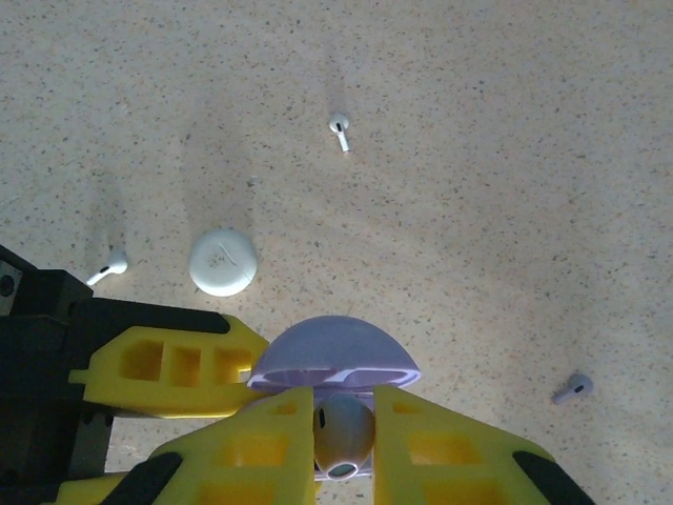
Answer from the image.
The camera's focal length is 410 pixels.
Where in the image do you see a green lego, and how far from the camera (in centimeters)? This photo doesn't show any green lego.
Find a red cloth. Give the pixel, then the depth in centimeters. I can't tell, because I don't see any red cloth.
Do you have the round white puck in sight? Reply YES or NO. YES.
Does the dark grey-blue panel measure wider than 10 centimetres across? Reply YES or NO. The camera can't see the dark grey-blue panel from here.
